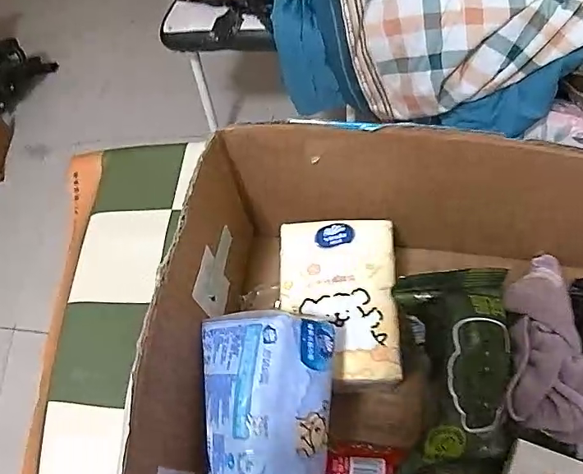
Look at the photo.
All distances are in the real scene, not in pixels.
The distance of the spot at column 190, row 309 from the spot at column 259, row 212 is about 9.5 centimetres.
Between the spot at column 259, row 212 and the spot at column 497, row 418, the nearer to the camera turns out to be the spot at column 497, row 418.
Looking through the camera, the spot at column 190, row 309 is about 25.0 centimetres away.
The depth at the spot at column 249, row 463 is 20.3 centimetres.
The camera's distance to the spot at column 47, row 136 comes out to 152.5 centimetres.
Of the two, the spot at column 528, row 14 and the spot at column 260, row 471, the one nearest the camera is the spot at column 260, row 471.
